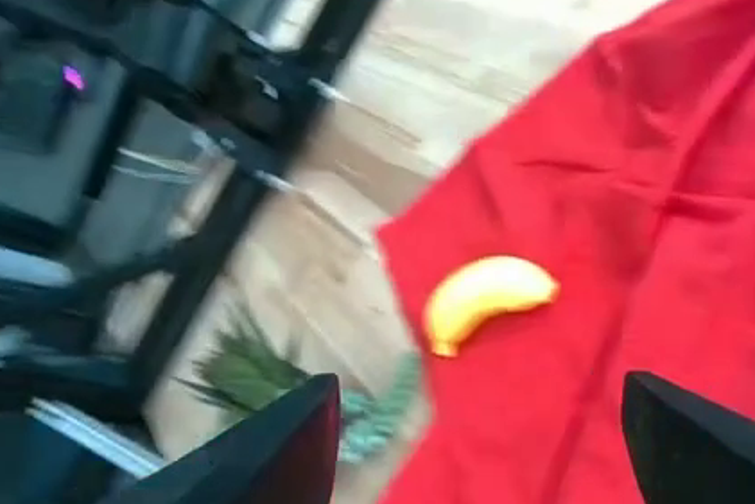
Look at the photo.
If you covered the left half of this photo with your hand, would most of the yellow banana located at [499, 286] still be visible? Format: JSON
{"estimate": "yes"}
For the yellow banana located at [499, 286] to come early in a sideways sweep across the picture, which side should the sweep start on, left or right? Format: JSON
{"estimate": "right"}
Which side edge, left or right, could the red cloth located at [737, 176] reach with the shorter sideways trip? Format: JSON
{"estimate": "right"}
